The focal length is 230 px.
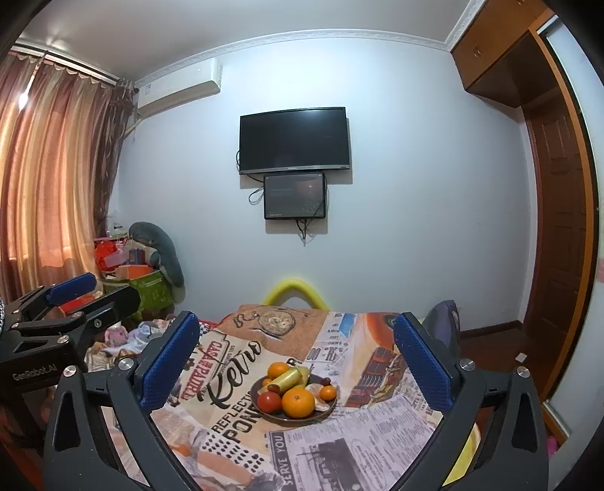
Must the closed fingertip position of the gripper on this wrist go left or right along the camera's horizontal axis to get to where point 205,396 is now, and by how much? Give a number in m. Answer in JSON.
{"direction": "left", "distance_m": 0.206}

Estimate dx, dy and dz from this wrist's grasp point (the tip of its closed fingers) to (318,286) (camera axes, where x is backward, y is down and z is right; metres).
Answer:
(-1.441, 0.209, 0.157)

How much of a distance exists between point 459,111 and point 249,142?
1.63m

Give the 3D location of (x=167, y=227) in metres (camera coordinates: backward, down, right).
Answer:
(-1.681, -0.183, -1.033)

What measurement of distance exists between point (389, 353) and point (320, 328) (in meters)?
0.26

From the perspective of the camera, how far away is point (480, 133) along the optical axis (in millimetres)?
1217

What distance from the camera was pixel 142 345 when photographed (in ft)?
2.30

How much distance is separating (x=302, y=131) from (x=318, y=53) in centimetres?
76.0

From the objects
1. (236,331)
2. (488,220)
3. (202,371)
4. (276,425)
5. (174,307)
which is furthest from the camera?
(174,307)

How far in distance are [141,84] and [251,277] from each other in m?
2.21

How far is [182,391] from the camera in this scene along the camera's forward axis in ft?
1.44

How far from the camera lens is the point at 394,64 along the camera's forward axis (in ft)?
4.09

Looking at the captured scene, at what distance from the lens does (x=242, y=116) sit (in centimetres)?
141.2

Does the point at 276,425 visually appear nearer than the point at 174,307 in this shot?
Yes

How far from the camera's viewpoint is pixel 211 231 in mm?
1631

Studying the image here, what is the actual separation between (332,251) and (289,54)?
1.58 meters

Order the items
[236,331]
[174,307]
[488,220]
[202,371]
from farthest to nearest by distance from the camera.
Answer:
[174,307] → [488,220] → [236,331] → [202,371]

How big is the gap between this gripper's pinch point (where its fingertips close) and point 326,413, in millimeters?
406

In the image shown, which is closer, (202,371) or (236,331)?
(202,371)

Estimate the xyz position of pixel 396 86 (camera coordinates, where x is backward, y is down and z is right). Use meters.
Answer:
(-1.283, -1.203, 0.745)

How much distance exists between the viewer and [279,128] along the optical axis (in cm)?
139.3

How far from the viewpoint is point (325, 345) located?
679 millimetres

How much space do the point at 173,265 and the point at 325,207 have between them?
1.19 meters

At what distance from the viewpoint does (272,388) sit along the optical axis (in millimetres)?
427

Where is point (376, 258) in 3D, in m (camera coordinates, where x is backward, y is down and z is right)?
(-1.485, 0.052, 0.542)

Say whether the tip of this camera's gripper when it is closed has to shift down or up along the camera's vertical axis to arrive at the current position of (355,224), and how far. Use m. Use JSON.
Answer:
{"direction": "up", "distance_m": 0.201}

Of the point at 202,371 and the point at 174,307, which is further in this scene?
the point at 174,307
